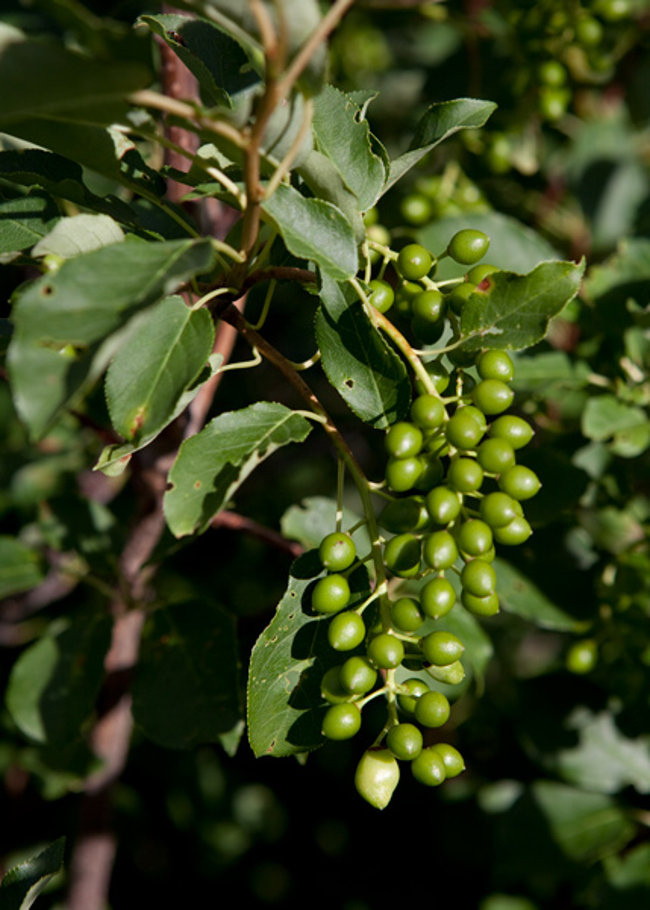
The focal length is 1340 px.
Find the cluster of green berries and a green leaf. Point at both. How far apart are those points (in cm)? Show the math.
Cluster of green berries: pixel (429, 553), depth ≈ 26.0 cm
Green leaf: pixel (293, 666), depth ≈ 27.7 cm
Difference in the image plane ≈ 3.7 cm
Depth difference = 27.7 - 26.0 = 1.7 cm
Distance = sqrt(difference in the image plane^2 + depth difference^2) = sqrt(3.7^2 + 1.7^2) = 4.1 cm
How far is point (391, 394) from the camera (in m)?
0.281
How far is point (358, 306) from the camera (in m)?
0.277
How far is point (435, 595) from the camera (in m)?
0.261
